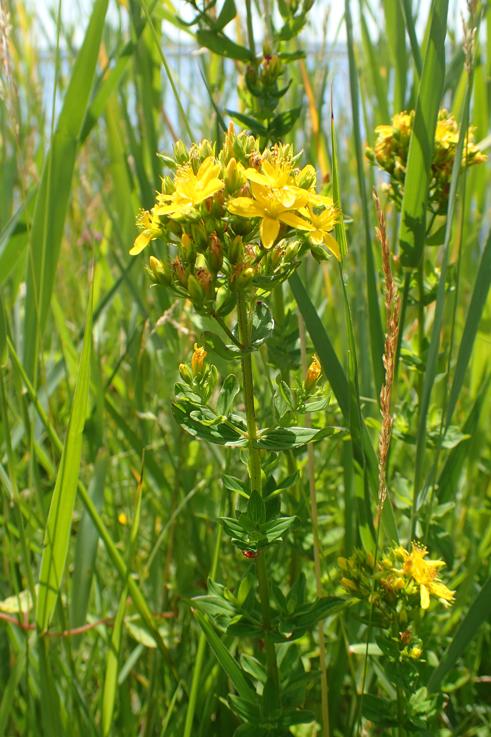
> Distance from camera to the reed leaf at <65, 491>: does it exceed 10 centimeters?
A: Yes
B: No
A
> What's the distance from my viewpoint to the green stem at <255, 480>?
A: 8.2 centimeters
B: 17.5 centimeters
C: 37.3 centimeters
B
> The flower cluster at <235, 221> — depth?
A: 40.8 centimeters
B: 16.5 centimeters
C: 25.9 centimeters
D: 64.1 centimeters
B
